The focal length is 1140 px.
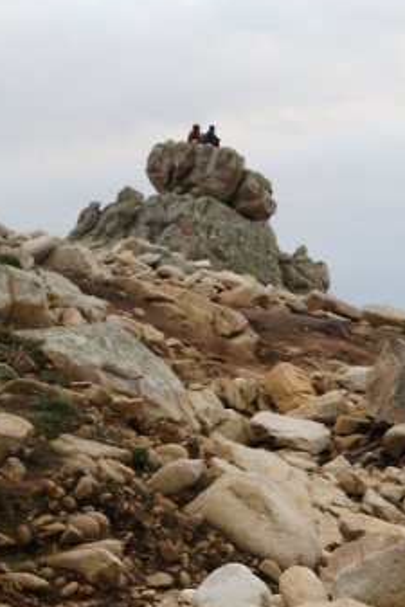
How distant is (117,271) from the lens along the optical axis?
2896 centimetres

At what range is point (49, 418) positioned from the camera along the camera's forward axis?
528 inches

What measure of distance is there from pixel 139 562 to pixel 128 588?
0.55 m

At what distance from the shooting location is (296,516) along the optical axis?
43.1ft

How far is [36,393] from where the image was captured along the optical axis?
14.2 meters

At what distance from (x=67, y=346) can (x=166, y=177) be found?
29354 millimetres

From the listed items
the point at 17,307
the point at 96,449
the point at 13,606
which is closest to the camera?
the point at 13,606

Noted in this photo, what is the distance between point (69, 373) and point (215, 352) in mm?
7436

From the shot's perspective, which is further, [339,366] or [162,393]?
[339,366]

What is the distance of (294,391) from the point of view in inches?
792

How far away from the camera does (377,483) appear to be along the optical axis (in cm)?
1592

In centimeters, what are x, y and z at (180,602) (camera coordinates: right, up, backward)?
(-20, -281, -1061)

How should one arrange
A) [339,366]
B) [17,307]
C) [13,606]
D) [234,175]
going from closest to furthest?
[13,606], [17,307], [339,366], [234,175]

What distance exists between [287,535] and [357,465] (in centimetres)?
456

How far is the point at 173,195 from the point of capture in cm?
4307

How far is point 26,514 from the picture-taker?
37.5 feet

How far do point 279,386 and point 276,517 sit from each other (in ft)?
25.0

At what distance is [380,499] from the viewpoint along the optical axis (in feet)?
49.5

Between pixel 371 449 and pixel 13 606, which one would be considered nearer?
pixel 13 606

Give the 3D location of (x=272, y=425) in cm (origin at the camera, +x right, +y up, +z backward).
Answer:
(109, -191, -1779)

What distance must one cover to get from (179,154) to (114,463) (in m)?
32.7

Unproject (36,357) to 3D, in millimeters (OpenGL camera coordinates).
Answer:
(-2283, -746, -15709)

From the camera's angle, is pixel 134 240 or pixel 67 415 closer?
pixel 67 415
